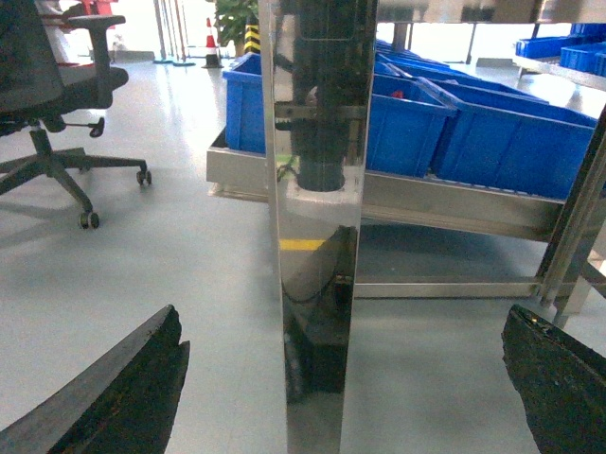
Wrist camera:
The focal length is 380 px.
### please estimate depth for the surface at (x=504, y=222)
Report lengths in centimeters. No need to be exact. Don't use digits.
Eighty-eight centimetres.

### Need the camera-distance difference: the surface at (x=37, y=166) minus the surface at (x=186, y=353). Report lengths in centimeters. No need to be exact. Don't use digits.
One hundred twenty-three centimetres.

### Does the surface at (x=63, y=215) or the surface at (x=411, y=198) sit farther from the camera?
The surface at (x=63, y=215).

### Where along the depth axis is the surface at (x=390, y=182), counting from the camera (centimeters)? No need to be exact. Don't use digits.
Eighty-one centimetres.

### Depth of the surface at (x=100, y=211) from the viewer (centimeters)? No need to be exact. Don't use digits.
One hundred thirty-six centimetres.

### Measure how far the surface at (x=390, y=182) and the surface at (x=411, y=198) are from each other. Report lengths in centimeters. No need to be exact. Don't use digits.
Six centimetres.

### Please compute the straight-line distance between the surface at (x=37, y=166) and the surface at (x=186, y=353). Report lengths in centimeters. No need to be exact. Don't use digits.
One hundred fifty-six centimetres.

